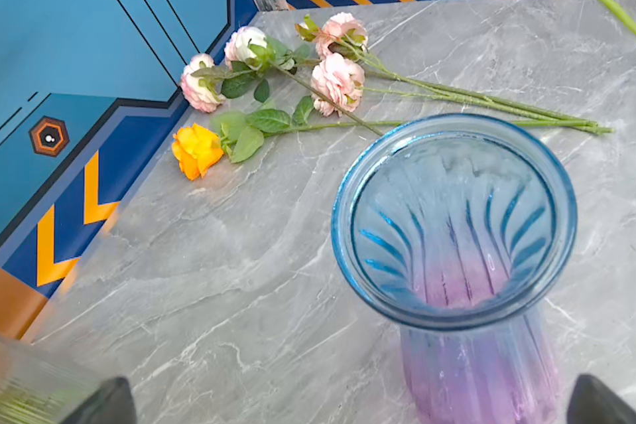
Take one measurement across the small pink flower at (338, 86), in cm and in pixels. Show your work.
Actual size ≈ 7.6 cm
Opposite edges: (334, 52), (342, 111)
Apparent size = √((342 − 334)² + (111 − 52)²) = 60 px
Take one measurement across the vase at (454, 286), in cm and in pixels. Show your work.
Actual size ≈ 7.5 cm
Opposite edges: (343, 275), (545, 295)
Apparent size = √((545 − 343)² + (295 − 275)²) = 203 px
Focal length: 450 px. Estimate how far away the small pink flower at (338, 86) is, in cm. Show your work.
Depth = focal length × actual size / apparent size = 450 × 7.6 / 60 = 57.0 cm
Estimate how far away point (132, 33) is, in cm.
63.5
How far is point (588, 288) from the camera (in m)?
0.36
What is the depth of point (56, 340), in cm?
48.0
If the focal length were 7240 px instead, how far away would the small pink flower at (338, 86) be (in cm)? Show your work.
Depth = focal length × actual size / apparent size = 7240 × 7.6 / 60 = 917.1 cm
